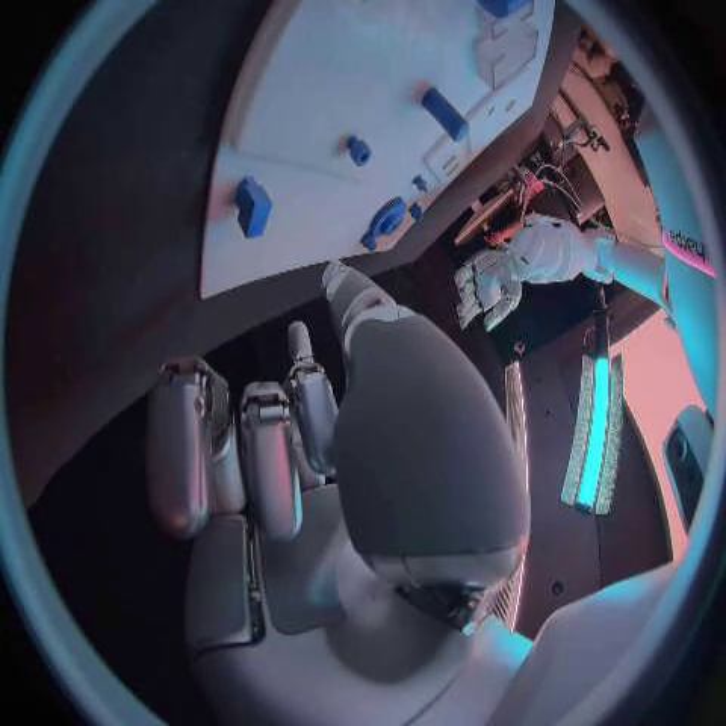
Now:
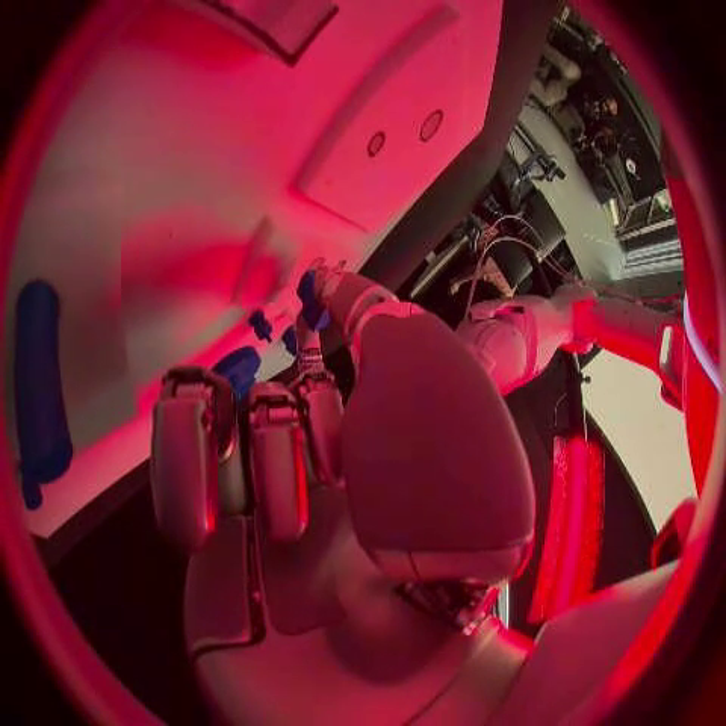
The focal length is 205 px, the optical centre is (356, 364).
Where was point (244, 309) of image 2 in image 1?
[420, 168]
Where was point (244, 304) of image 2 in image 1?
[422, 165]
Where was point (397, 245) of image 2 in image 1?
[473, 171]
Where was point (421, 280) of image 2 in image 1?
[467, 227]
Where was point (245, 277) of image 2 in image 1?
[432, 150]
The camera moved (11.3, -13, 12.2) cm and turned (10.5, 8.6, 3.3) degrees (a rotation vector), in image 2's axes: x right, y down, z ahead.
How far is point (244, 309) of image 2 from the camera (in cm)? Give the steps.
Same point in image 1: (420, 168)
Lens distortion: too large to triangulate
Estimated depth ≈ 12.7 cm
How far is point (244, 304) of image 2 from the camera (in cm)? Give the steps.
Same point in image 1: (422, 165)
Lens distortion: too large to triangulate
Estimated depth ≈ 12.3 cm
